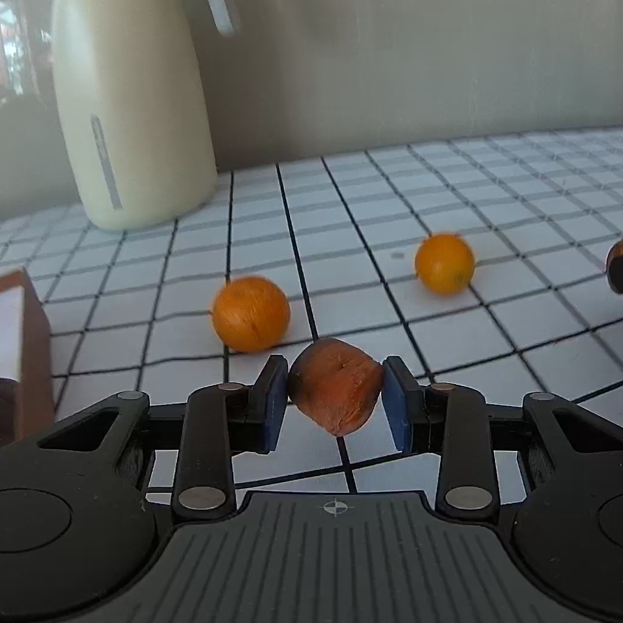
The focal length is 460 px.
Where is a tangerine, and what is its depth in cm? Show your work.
Position in the image: (250, 310)
Edges: (212, 322), (289, 306)
Size in the image = sqrt((289 - 212)^2 + (322 - 306)^2) = 79 px
Physical size: about 3.9 cm
Depth = focal length * physical size / size in the image = 460 * 3.9 / 79 = 22.7 cm
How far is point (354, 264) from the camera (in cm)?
29.3
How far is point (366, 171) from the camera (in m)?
0.434
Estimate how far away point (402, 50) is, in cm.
46.9
